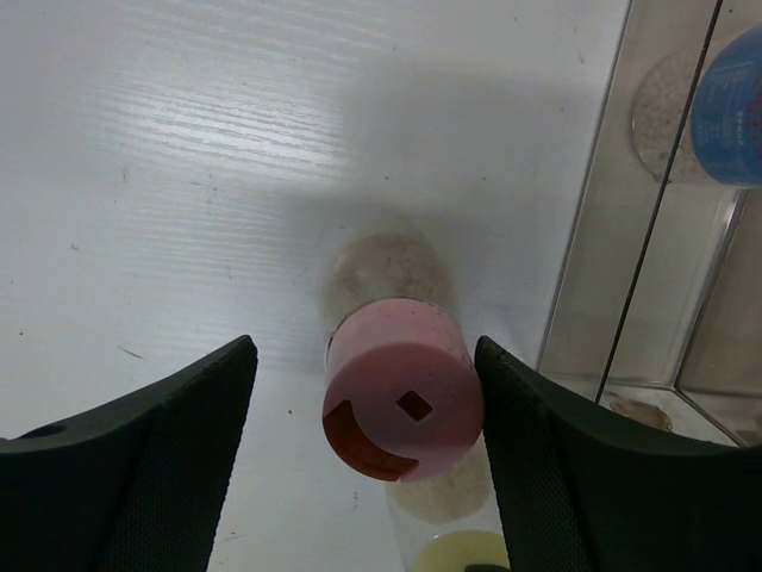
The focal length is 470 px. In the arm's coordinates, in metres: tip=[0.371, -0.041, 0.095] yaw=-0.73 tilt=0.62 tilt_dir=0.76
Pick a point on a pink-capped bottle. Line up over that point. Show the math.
Pink-capped bottle: at (403, 405)
Going straight down, the gripper lands at: (362, 342)
Gap right in the picture ~ 0.011 m
Gap up in the picture ~ -0.009 m
Picture right, in the arm's axes = (cos(yaw), sin(yaw)) = (cos(-0.73), sin(-0.73)) = (0.745, -0.667)
Picture up, in the arm's axes = (-sin(yaw), cos(yaw)) = (0.667, 0.745)
Move = gap right * picture right + gap up * picture up = 0.011 * (0.745, -0.667) + (-0.009) * (0.667, 0.745) = (0.002, -0.014) m
Target = tip + move = (0.371, -0.041) + (0.002, -0.014) = (0.373, -0.055) m
Distance to move = sqrt(0.002**2 + (-0.014)**2) = 0.014 m
Lined up before moving (within 0.02 m)? 0.014 < 0.02, so yes
